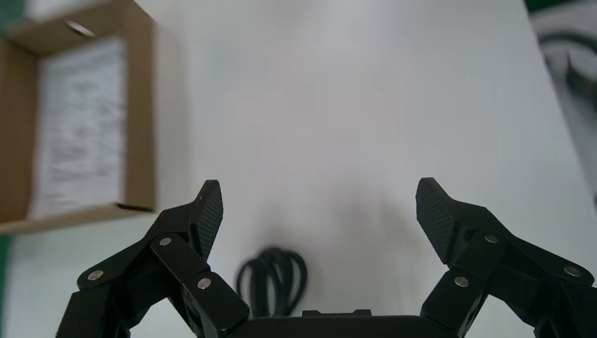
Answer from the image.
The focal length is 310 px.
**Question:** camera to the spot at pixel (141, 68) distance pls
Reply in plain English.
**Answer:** The spot at pixel (141, 68) sits about 0.333 m away.

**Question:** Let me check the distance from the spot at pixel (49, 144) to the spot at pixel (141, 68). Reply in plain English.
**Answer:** It's about 0.146 m.

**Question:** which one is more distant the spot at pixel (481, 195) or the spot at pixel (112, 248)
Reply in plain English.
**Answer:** The spot at pixel (112, 248) is further.

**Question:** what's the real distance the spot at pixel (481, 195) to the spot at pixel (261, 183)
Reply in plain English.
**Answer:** My estimate is 0.198 m.

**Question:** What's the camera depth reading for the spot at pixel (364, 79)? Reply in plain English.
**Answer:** Maybe 0.305 m.

